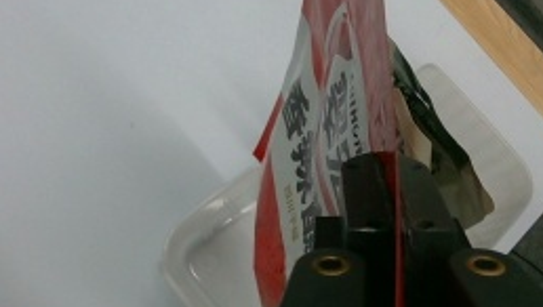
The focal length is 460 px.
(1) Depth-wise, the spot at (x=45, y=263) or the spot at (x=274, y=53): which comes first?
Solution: the spot at (x=45, y=263)
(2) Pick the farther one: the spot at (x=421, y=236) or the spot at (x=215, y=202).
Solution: the spot at (x=215, y=202)
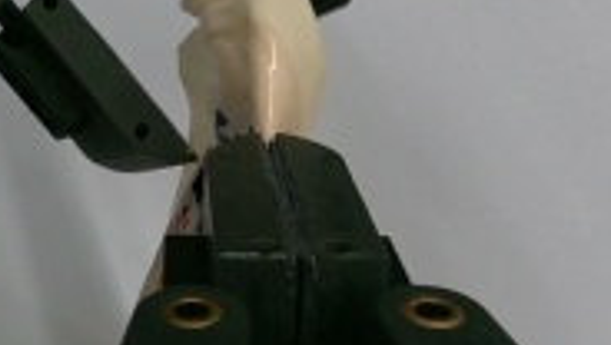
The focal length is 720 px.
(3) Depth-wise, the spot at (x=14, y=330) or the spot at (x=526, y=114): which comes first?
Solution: the spot at (x=14, y=330)
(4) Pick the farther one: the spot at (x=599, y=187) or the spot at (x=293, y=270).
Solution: the spot at (x=599, y=187)
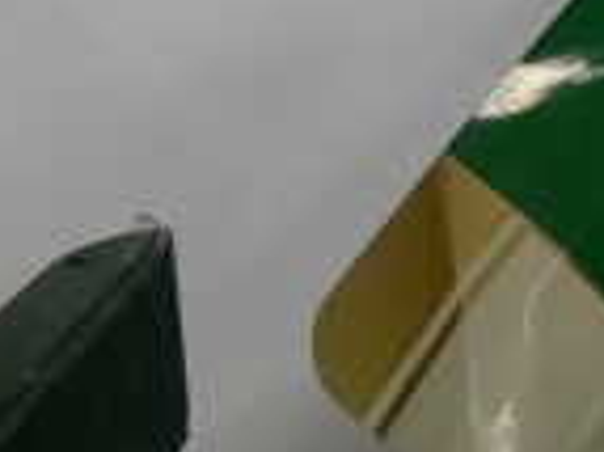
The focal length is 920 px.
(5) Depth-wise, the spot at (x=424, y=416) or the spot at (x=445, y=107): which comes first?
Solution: the spot at (x=424, y=416)
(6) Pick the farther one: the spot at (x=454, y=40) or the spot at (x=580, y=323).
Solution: the spot at (x=454, y=40)
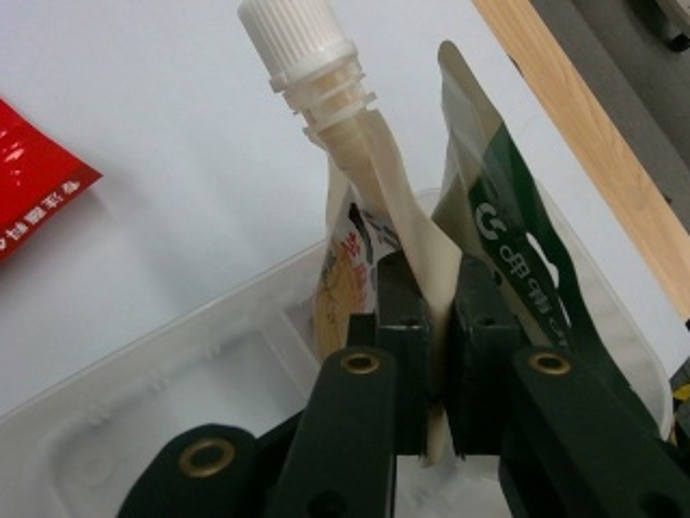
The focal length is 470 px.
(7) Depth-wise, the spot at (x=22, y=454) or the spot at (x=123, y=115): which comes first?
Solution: the spot at (x=22, y=454)
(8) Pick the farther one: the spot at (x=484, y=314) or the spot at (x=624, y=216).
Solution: the spot at (x=624, y=216)
